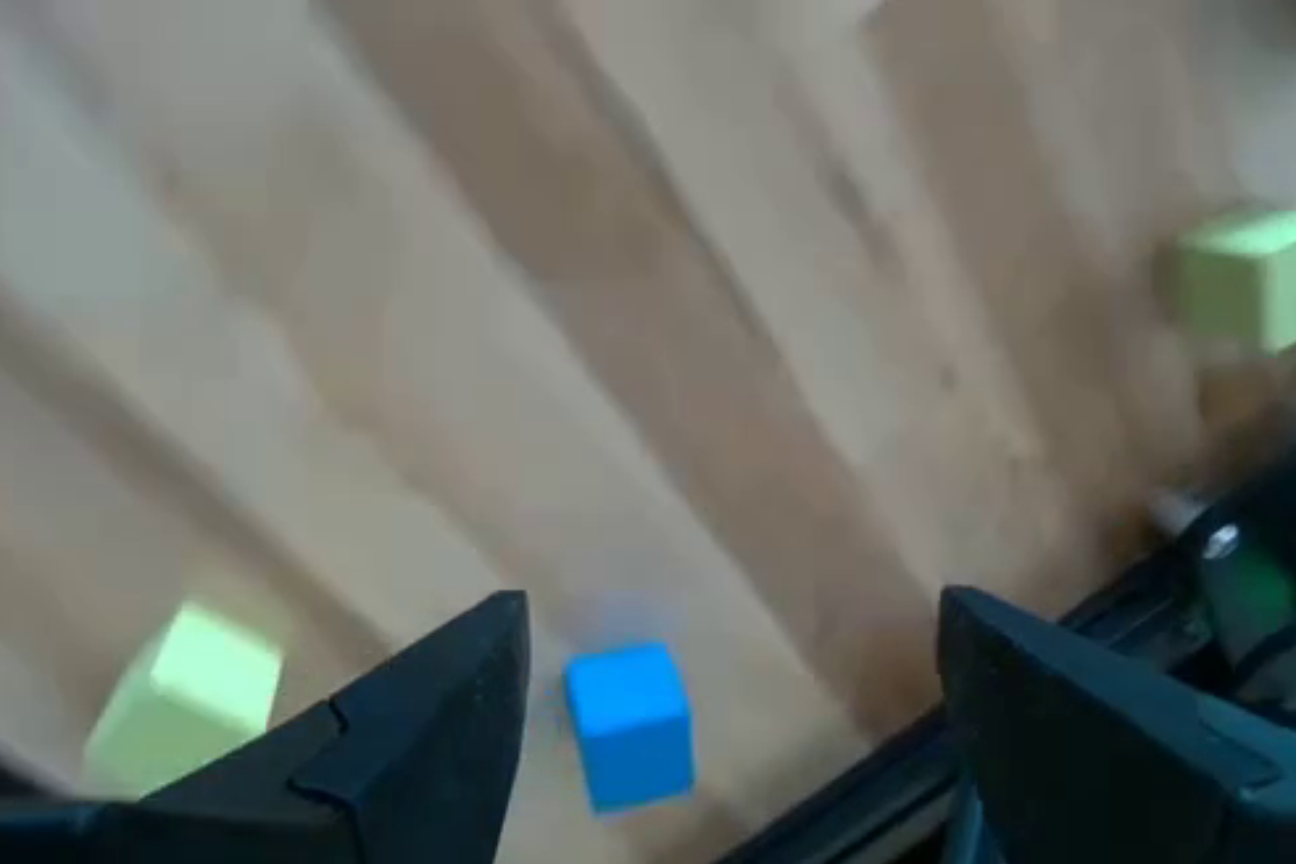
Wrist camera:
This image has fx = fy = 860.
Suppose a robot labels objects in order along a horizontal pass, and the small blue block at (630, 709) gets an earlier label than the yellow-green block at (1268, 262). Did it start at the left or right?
Left
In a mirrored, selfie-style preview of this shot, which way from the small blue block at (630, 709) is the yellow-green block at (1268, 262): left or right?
Left
